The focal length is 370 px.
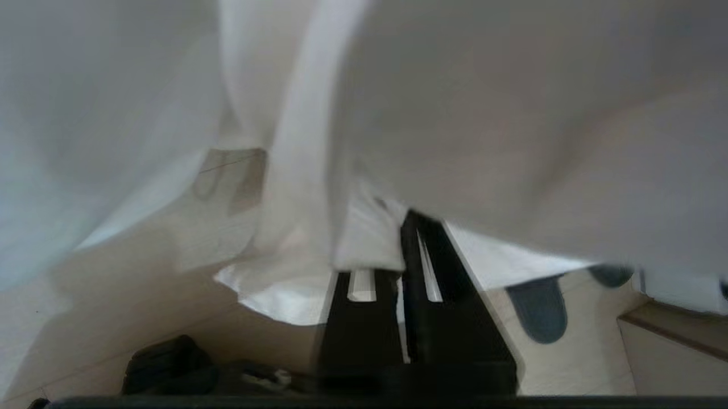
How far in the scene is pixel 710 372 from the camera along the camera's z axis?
561 mm

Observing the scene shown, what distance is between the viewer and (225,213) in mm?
563

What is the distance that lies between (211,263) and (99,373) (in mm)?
236

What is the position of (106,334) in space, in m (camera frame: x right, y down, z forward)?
(-0.395, 0.197, 0.556)

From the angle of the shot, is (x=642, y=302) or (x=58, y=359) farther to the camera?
(x=642, y=302)

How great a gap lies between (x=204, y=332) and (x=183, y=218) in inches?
7.17

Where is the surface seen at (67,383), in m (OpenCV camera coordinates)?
(-0.449, 0.268, 0.550)

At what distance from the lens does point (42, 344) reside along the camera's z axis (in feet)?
1.78

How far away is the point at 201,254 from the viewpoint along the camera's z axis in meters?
0.57

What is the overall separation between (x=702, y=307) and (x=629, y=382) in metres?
0.21

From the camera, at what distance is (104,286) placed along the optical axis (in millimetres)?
551

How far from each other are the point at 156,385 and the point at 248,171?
0.29 m

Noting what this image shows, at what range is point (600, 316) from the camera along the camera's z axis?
2.289 ft

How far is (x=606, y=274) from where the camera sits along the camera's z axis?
0.69 metres

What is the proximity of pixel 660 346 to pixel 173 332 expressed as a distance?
81.8 cm

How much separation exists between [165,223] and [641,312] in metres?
0.86

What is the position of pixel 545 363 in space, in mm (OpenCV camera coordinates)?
(335, 294, 678)

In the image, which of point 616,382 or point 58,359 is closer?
point 58,359

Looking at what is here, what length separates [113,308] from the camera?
55.6 cm

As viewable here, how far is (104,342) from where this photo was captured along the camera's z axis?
0.56 metres
